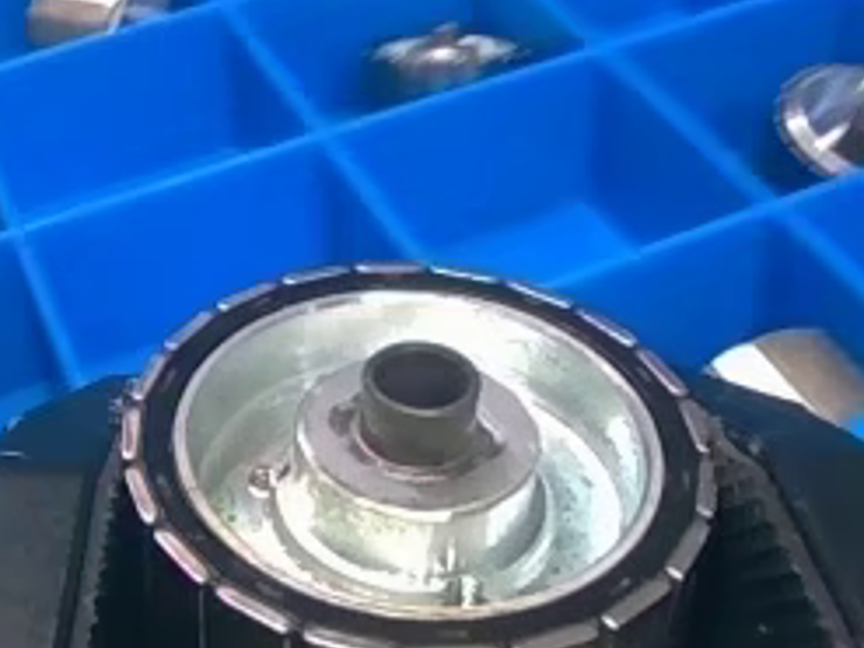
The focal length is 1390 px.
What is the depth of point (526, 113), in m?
0.27
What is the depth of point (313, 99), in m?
0.31
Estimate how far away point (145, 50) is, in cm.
29.3
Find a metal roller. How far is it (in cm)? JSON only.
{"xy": [425, 488], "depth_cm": 7.7}
